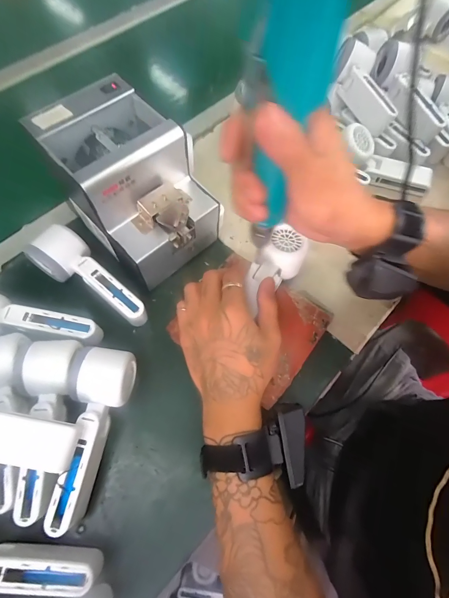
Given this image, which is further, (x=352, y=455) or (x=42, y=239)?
(x=352, y=455)

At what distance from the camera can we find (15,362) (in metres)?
0.315

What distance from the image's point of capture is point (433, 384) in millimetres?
865

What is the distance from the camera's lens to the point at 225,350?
280mm

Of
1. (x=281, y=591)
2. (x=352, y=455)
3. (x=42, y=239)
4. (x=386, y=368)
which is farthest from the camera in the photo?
(x=386, y=368)

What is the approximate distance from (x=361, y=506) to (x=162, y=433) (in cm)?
26.0

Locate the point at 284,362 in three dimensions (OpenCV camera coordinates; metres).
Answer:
(0.065, 0.069, 0.333)

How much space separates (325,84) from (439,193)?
0.417 meters

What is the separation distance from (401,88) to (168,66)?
0.652m

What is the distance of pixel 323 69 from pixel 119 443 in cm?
36.6

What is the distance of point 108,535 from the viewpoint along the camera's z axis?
29.6 centimetres

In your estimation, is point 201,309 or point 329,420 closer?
point 201,309

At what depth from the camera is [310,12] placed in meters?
0.145

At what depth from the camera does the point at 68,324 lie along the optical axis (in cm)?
34.0

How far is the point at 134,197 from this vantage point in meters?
0.343

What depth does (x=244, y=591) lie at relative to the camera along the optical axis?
230mm

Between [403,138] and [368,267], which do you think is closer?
[368,267]

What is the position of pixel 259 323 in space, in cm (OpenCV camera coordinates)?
(3.5, 2.5, 30.7)

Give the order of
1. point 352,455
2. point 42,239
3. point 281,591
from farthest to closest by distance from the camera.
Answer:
1. point 352,455
2. point 42,239
3. point 281,591

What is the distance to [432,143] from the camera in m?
0.469

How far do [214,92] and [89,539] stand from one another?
3.571 feet

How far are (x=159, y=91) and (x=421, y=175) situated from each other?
764 mm

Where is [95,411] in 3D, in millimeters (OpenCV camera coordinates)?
(-129, 113, 306)
